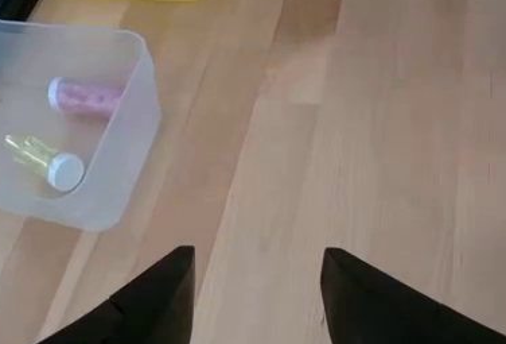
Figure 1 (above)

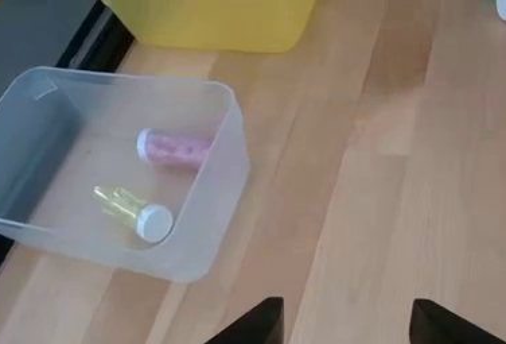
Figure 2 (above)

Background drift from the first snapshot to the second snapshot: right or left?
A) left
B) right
B
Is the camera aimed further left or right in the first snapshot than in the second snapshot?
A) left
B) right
B
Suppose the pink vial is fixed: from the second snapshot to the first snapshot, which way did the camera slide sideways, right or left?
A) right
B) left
A
